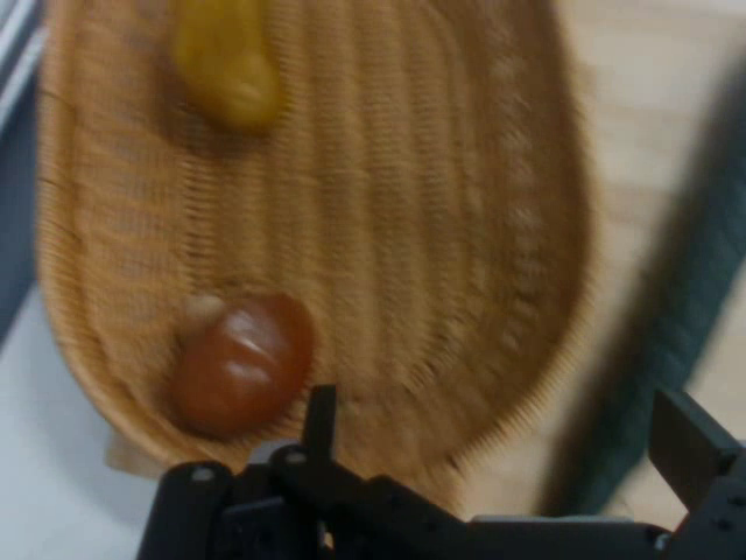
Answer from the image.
Test: the tomato at (243, 365) width greater than 80 millimetres? Return a boolean. False
How far back from the lens is the yellow pepper at (229, 60)? In millimeters, please. Answer in a sentence. I'd say 371 millimetres.
Give the depth of the cucumber at (688, 316) relative to the camera. In millimeters, please. Tell me briefly. Somewhere near 366 millimetres.
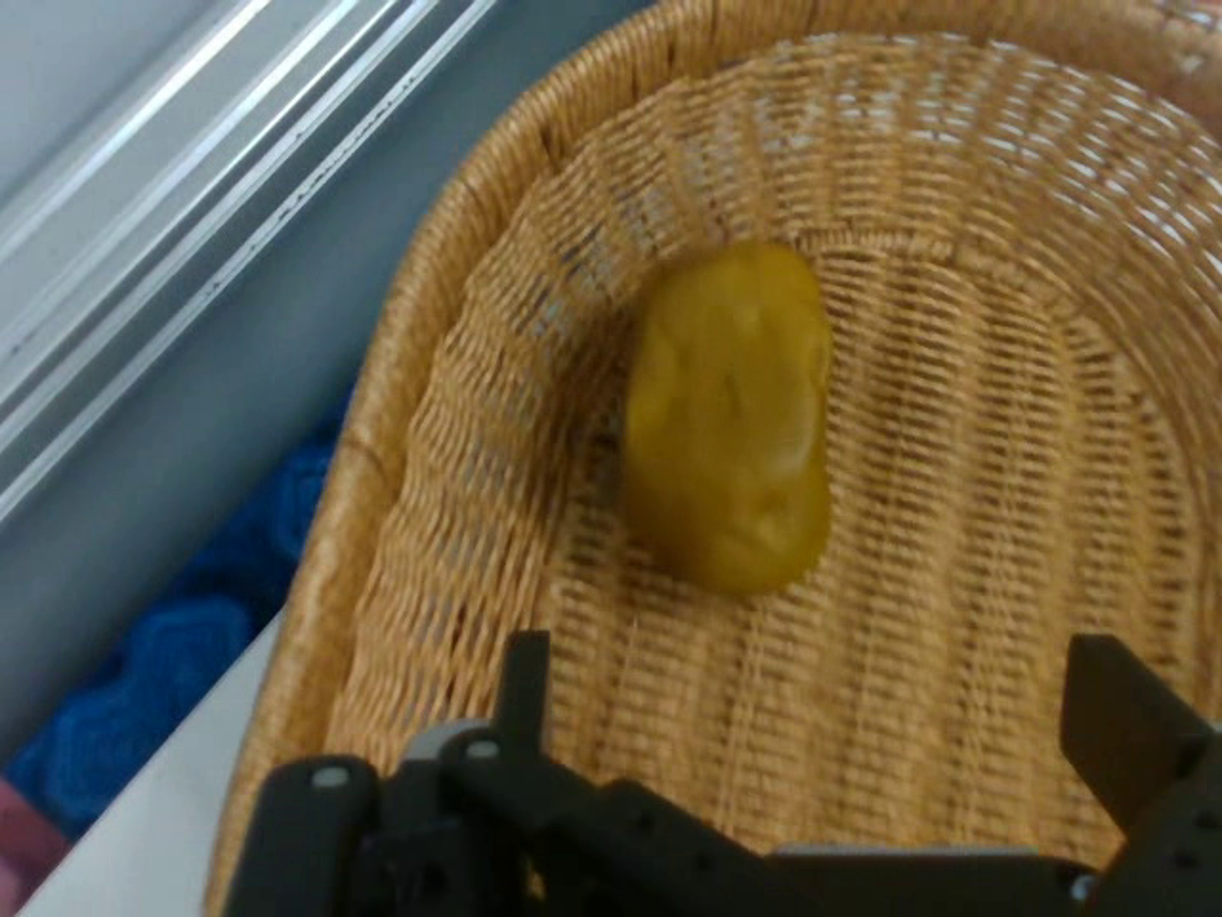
Test: the yellow pepper at (730, 440) width greater than 80 millimetres? Return a boolean. False
How far back from the lens is the yellow pepper at (730, 440)? In millimeters, please. Answer in a sentence. I'd say 277 millimetres.
